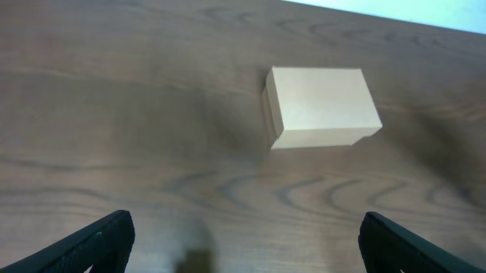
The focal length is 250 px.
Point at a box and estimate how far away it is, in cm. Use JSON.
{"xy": [320, 110], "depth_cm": 45.1}
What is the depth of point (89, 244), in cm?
7.0
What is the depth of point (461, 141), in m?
0.605
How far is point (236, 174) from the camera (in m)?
0.484
